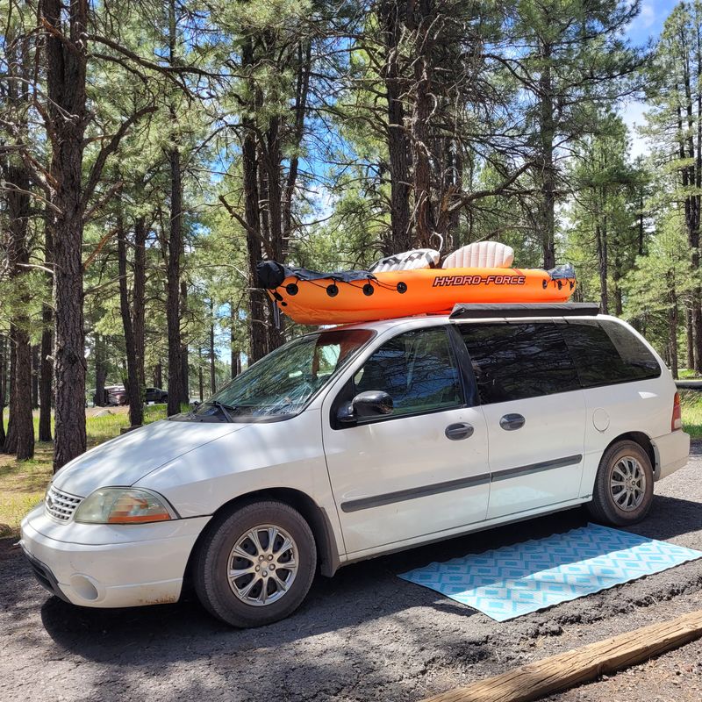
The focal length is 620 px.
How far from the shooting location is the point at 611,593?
4004 mm

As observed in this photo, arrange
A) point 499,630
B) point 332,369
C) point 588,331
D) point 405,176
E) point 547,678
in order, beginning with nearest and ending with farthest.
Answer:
point 547,678
point 499,630
point 332,369
point 588,331
point 405,176

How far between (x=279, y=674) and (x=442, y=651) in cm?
87

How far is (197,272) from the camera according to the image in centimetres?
2380

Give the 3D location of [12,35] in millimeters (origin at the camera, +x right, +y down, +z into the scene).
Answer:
(-4852, -4525, 8898)

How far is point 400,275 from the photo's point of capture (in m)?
5.27

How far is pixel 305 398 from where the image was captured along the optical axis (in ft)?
13.9

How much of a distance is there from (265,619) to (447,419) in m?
1.82

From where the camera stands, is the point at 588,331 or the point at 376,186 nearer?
the point at 588,331

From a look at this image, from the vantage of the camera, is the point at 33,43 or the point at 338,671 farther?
the point at 33,43

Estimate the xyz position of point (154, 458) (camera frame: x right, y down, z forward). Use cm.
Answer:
(-119, 65, 376)

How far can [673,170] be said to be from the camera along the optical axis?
30359 mm

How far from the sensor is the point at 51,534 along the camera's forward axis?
11.9 ft

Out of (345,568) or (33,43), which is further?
(33,43)

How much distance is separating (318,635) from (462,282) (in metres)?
3.13

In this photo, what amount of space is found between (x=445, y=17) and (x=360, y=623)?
10.2 m

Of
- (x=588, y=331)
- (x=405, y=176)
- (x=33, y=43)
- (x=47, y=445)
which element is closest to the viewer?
(x=588, y=331)

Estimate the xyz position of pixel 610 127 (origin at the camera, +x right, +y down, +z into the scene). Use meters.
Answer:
(4.97, -4.28, 11.90)

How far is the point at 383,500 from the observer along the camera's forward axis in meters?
4.16

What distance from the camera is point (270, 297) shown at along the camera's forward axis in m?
5.26

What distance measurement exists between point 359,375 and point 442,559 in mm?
1640

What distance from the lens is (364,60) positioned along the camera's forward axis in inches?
576

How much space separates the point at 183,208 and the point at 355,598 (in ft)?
62.8
